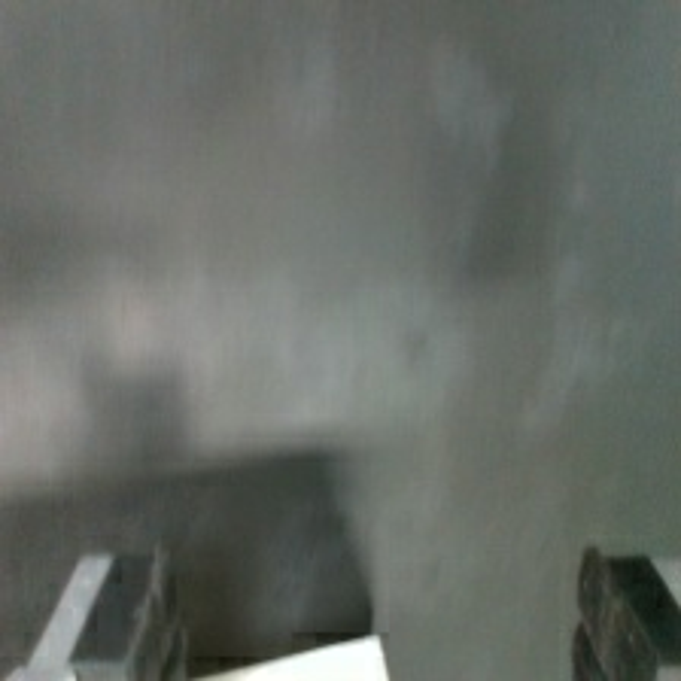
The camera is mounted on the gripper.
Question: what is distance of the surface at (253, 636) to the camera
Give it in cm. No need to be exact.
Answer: About 11 centimeters

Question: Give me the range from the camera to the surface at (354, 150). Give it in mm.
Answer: About 86 millimeters

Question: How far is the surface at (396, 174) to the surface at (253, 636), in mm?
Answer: About 68 millimeters

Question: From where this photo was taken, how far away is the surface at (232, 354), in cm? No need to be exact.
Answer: About 9 centimeters

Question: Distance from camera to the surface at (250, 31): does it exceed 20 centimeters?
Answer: No

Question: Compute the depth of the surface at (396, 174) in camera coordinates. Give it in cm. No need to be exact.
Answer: About 9 centimeters

